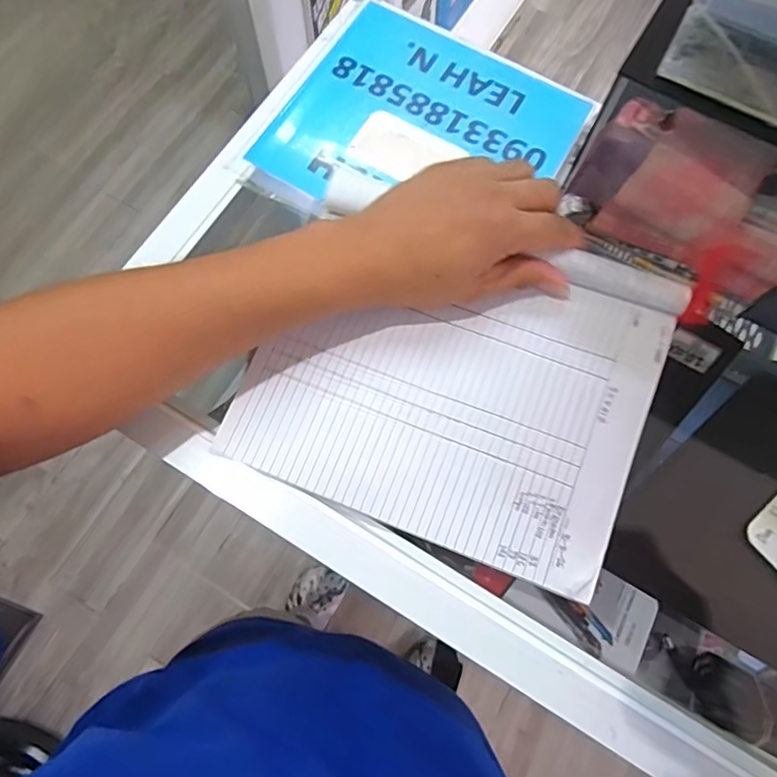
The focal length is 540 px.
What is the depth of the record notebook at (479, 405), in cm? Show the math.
Opposite edges: (253, 359), (619, 507)
Real size ~ 25.2 cm
Apparent size = sqrt((619 - 253)**2 + (507 - 359)**2) = 395 px
Distance = focal length * real size / apparent size = 540 * 25.2 / 395 = 34.5 cm
